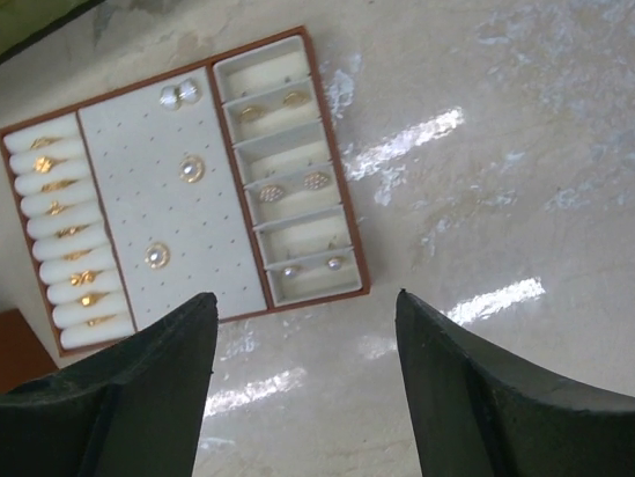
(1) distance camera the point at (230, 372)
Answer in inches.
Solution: 12.0
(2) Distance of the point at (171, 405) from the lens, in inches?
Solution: 3.9
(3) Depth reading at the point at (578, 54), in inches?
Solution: 10.0
